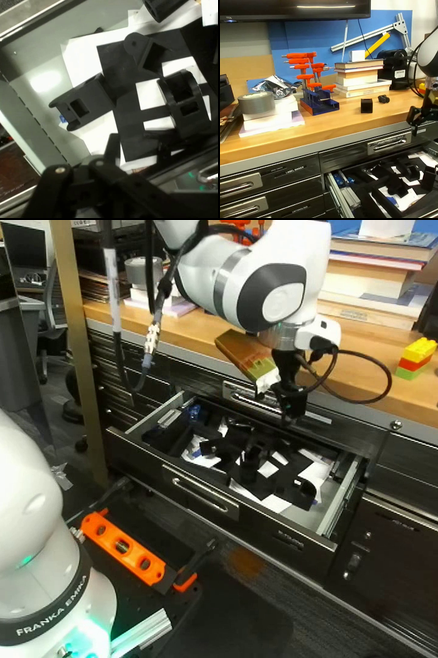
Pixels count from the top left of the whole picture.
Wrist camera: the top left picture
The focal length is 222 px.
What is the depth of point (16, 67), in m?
0.302
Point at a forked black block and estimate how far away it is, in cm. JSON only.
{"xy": [94, 99], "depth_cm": 27.7}
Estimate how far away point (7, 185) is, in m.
0.453
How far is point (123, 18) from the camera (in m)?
0.291
